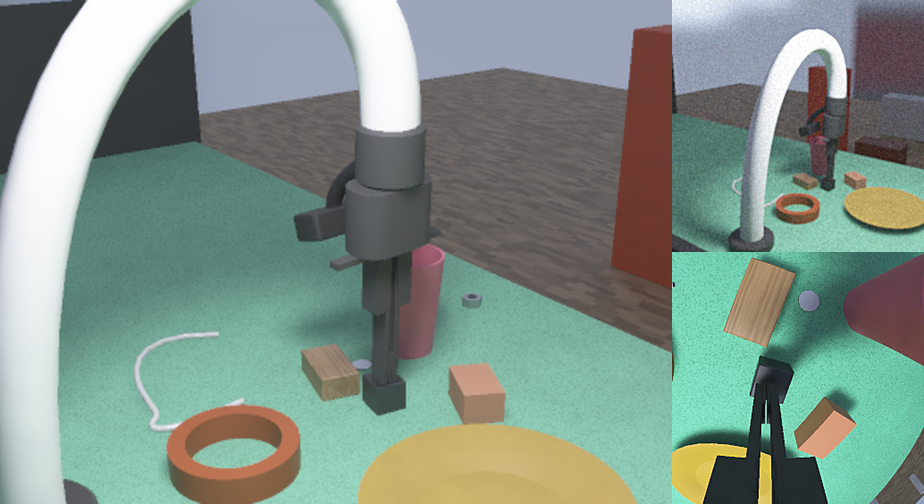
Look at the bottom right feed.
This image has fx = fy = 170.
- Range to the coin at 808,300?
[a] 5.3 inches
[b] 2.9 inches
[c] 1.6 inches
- [a]
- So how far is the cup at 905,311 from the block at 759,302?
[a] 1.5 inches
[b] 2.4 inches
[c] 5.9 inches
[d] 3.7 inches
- [d]
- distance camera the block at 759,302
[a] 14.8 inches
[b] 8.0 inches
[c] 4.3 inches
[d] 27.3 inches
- [c]
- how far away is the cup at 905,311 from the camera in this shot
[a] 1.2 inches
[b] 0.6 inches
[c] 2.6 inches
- [c]
